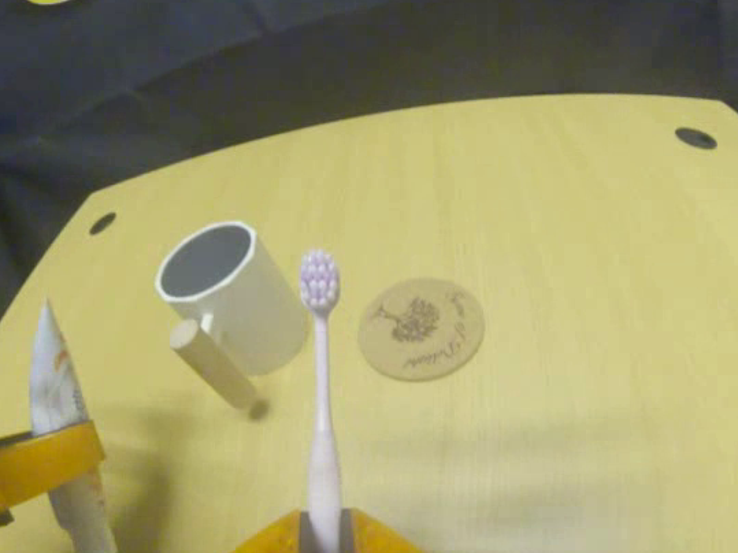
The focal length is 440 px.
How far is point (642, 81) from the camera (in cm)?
38.2
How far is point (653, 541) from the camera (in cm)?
16.1
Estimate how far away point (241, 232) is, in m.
0.311
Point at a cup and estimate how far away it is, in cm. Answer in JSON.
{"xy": [222, 284], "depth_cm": 26.3}
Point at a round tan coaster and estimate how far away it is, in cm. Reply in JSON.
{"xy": [423, 325], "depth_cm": 31.0}
